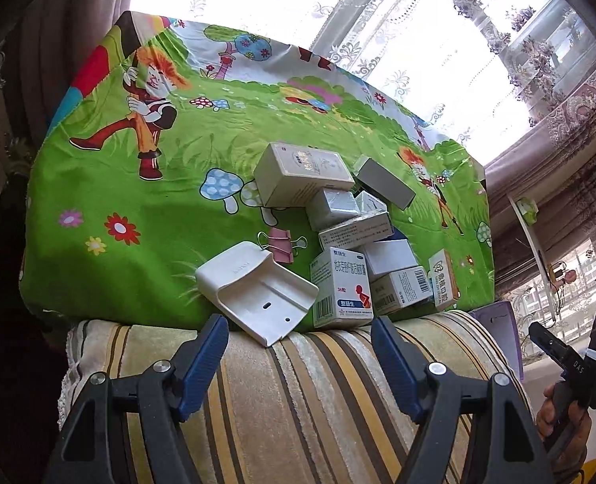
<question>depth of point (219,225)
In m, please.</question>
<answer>0.224</answer>
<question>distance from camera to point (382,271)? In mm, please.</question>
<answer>234</answer>
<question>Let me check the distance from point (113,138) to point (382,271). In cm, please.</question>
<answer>32.0</answer>
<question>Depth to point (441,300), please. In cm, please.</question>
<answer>25.7</answer>
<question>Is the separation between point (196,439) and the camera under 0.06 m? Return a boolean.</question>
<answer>False</answer>
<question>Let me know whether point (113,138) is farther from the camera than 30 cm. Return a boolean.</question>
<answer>False</answer>
